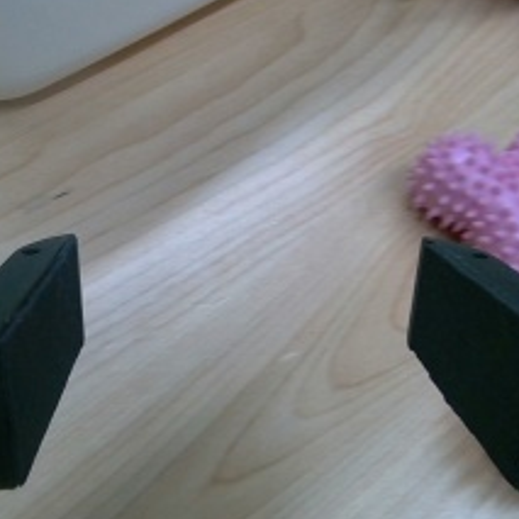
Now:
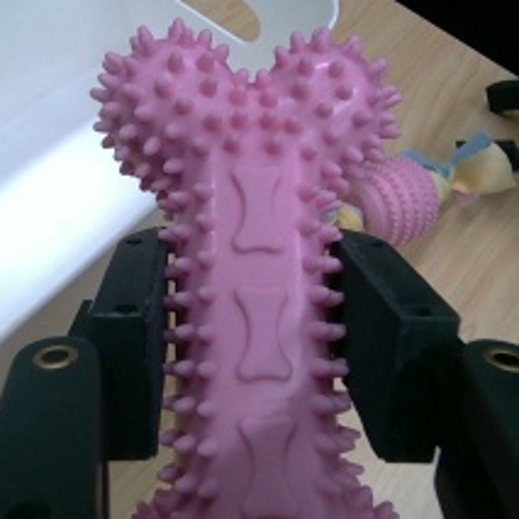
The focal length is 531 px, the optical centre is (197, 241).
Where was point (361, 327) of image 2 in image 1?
on the gripper
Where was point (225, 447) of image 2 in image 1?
moved
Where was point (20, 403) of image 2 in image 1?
on the gripper
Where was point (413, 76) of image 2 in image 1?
out of view
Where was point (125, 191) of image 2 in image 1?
out of view
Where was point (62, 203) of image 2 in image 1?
out of view
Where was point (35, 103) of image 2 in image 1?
out of view
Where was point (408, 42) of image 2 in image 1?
out of view
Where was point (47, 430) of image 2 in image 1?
on the gripper
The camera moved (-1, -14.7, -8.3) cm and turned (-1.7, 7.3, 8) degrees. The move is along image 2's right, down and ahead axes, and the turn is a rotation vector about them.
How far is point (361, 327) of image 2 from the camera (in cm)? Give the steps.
In image 1: it moves with the camera, so can't triangulate
Depth ~ 8.4 cm
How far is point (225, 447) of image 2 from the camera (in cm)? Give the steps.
In image 1: it moved, so can't triangulate
Depth ~ 7.4 cm
